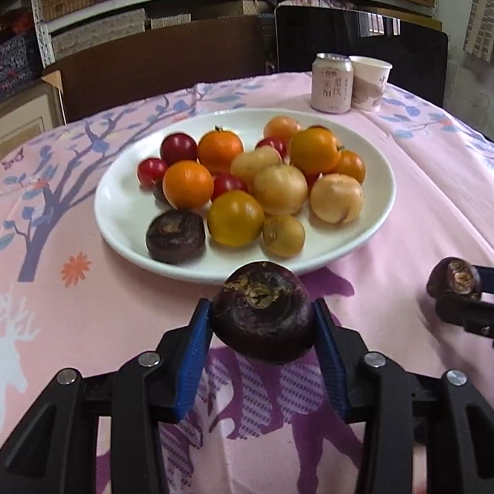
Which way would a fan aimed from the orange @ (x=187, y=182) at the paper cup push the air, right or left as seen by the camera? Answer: Right.
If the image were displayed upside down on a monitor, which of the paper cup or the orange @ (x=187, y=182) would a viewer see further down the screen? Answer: The paper cup.
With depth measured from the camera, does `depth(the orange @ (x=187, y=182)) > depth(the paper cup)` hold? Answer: No.
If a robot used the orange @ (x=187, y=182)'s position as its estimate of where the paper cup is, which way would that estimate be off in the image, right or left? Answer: Left.
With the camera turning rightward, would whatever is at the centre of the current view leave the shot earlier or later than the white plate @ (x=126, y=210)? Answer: Later.
